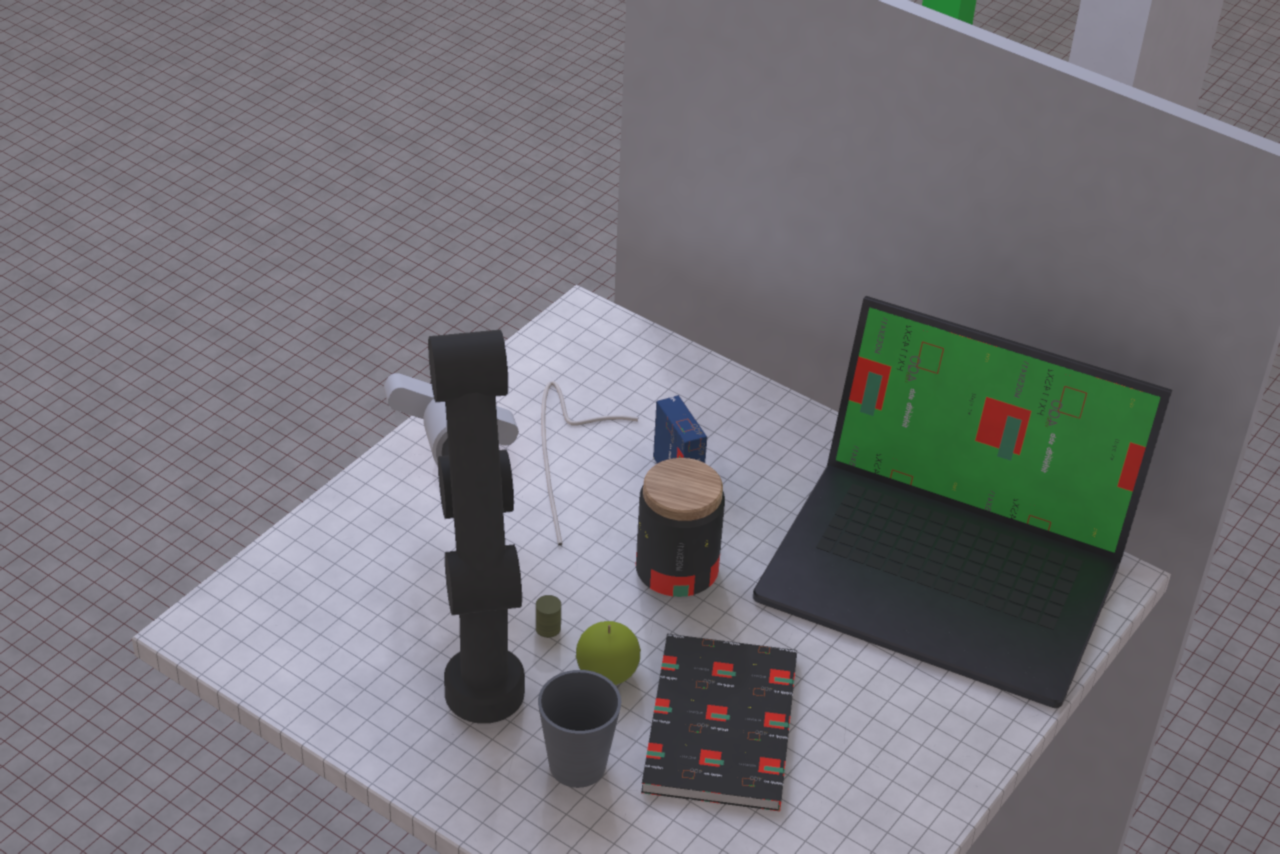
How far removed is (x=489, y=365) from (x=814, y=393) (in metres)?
0.779

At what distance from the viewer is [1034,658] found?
7.130 feet

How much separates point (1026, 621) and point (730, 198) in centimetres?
63.7

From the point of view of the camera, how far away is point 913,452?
233.0 cm

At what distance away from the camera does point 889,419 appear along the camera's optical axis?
2326 mm

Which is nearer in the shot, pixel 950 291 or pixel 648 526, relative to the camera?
pixel 648 526

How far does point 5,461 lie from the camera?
12.050 feet

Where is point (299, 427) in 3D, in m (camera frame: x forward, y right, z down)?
(3.767, -0.600, 0.001)

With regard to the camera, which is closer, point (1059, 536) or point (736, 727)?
point (736, 727)

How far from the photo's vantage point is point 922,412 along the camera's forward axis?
230.7 cm

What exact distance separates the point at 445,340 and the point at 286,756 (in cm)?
145.8

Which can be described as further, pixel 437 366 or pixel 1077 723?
pixel 1077 723

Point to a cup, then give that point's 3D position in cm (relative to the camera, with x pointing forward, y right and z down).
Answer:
[578, 725], at (206.5, -5.9, 28.8)

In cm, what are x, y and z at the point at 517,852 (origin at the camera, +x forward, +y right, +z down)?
(198.3, -11.4, 39.5)

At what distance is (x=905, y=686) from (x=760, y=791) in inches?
8.50

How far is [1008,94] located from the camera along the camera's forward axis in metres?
2.204

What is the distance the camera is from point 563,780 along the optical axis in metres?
2.038

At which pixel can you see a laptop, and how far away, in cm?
(970, 502), 232.5 cm

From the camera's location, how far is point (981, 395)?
2.272m
